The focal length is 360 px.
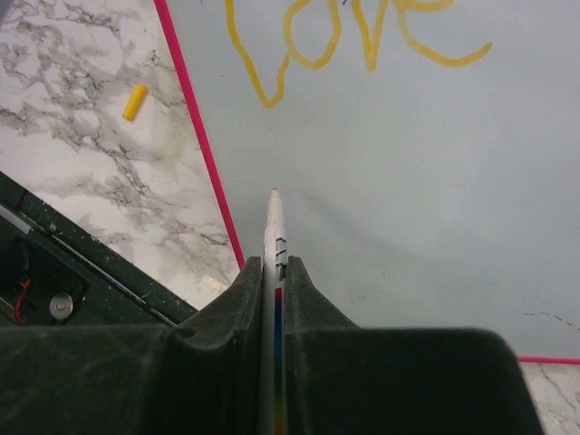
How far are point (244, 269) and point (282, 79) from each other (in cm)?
10.5

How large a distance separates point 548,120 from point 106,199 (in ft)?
1.34

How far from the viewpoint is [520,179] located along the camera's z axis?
0.19 m

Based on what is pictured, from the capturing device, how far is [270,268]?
0.14m

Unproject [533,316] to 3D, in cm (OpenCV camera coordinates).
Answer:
(16.9, 6.8, 24.6)

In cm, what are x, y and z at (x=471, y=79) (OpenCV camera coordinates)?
(8.5, -6.7, 16.7)

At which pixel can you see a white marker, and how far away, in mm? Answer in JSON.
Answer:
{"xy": [273, 237], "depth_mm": 153}

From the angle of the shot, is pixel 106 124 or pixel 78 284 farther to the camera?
pixel 106 124

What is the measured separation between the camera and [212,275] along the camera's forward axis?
359mm

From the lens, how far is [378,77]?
173mm

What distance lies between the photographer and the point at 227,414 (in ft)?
0.22

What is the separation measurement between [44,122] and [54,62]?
0.08 meters

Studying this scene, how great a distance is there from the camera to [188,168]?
38.3 centimetres

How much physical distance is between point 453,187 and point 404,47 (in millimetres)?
81

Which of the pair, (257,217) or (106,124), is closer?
(257,217)

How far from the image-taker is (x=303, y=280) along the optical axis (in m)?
0.11

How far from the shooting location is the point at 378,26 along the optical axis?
161 millimetres
